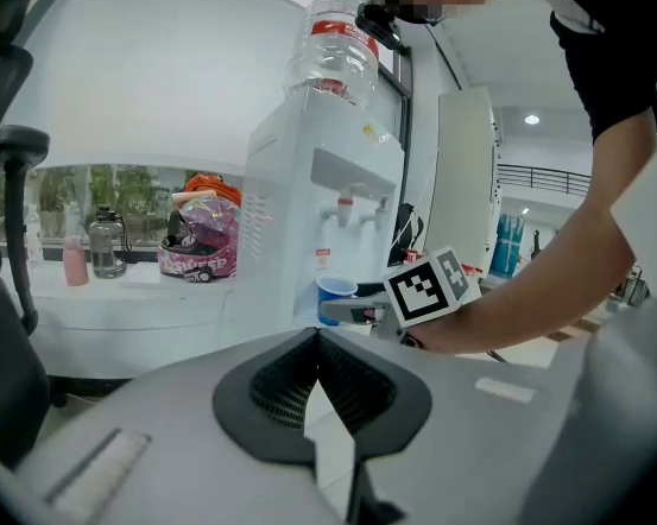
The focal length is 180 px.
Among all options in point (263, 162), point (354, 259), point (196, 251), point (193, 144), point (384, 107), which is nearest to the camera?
point (263, 162)

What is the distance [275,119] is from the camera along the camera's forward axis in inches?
9.92

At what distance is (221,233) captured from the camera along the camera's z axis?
17.98 inches

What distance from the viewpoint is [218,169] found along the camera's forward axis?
0.61 metres

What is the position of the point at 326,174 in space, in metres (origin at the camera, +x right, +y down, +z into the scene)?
(-0.002, -0.143, 0.269)

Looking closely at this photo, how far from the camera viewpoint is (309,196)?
270 mm

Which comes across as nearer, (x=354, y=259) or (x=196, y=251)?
(x=354, y=259)

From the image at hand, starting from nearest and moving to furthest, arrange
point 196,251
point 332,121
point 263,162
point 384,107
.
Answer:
point 332,121 < point 263,162 < point 196,251 < point 384,107

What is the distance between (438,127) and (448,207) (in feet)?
2.09

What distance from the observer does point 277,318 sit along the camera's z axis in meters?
0.27

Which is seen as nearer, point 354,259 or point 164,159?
point 354,259

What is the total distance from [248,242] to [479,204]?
4.367 feet

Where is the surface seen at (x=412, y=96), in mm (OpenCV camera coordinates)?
(769, -1415, 1118)

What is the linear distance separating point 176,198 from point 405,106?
173.4 cm

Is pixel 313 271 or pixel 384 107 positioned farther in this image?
pixel 384 107

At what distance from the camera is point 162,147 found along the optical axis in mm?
442

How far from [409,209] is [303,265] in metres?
0.95

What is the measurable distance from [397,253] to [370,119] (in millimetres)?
846

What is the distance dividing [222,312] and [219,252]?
18.4 cm

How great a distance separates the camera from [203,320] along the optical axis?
1.484 ft

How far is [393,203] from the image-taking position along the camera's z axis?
389 mm

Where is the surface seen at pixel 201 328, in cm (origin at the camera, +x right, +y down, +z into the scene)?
(-37.5, 20.6, 45.2)

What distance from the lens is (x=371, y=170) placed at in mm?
300
